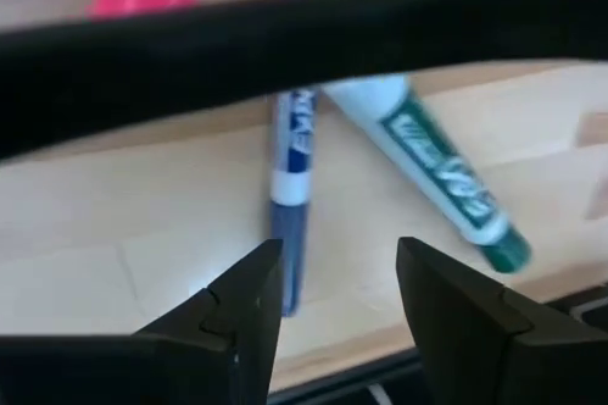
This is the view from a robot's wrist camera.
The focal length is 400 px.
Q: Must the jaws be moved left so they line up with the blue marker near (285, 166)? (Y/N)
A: Y
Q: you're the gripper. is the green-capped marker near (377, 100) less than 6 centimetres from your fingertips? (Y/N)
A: Y
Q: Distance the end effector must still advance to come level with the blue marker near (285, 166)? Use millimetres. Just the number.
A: 8
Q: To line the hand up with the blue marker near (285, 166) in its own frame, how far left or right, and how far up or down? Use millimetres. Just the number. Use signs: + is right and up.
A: [-16, 24]
